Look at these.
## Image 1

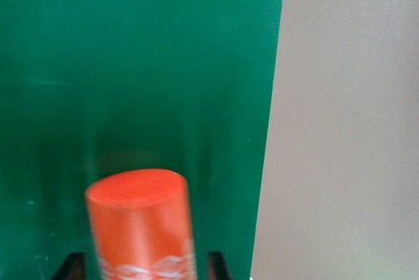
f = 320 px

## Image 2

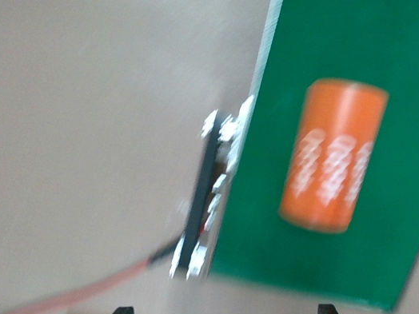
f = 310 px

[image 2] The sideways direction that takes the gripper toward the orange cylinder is right.
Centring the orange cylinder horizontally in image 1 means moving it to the right.
